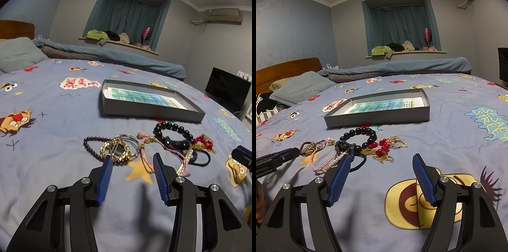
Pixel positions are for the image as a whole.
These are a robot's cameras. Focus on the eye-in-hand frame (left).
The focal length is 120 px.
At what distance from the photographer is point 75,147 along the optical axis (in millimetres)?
157

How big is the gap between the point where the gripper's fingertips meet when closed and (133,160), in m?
0.032

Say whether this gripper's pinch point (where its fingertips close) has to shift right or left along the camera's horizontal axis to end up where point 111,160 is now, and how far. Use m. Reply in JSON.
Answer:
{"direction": "left", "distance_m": 0.023}

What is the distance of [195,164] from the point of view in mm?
163

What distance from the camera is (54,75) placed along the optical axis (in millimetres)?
433

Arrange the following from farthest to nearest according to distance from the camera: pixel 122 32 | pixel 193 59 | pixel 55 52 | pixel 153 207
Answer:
pixel 122 32
pixel 193 59
pixel 55 52
pixel 153 207

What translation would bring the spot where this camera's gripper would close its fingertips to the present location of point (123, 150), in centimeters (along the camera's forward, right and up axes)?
(4.0, -1.2, 0.2)

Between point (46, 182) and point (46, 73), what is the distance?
0.542m

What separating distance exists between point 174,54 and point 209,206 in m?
2.800

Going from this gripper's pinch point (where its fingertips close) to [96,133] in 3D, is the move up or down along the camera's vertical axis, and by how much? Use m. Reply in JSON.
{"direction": "up", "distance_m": 0.025}

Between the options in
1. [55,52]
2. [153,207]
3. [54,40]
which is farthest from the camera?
[54,40]

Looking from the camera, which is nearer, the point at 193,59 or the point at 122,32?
the point at 193,59

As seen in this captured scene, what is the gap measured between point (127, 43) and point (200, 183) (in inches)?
102.88

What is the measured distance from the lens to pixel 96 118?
0.235 meters

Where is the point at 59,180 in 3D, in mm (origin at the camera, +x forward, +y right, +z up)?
(107, -74, -60)

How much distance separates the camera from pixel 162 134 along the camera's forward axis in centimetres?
22.6

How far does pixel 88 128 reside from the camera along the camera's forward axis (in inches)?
7.95

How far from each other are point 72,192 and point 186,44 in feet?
9.820

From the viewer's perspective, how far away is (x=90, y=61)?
854 mm

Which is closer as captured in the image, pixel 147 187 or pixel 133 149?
pixel 147 187

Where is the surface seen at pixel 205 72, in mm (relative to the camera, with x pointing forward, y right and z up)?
(1645, 1426, 979)

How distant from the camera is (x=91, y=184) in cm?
7.4

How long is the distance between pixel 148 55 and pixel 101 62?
1524 millimetres

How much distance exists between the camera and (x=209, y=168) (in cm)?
16.0

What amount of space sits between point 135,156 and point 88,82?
36.4 cm

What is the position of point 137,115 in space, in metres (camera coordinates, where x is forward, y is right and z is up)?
(0.264, 0.026, 0.024)

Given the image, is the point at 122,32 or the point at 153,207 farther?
the point at 122,32
